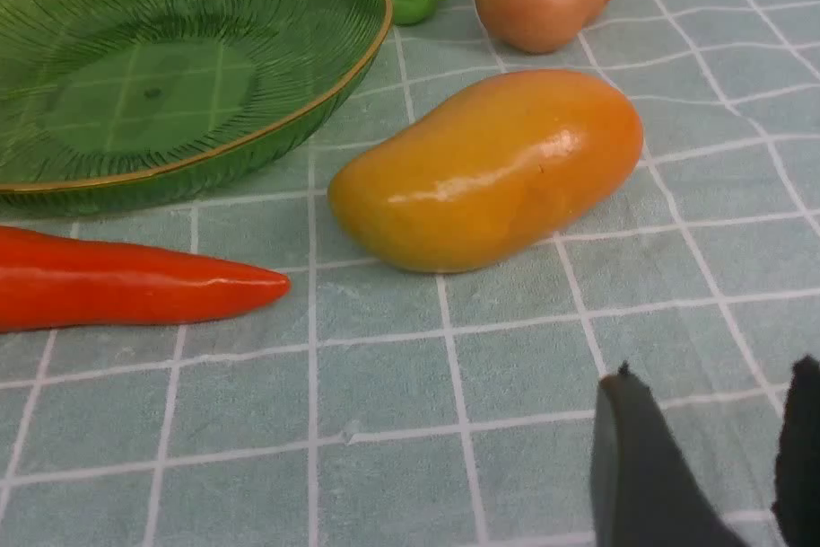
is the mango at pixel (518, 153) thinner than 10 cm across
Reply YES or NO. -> YES
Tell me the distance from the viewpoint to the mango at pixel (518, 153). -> Approximately 28.3 cm.
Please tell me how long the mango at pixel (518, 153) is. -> Probably 11.3 cm.
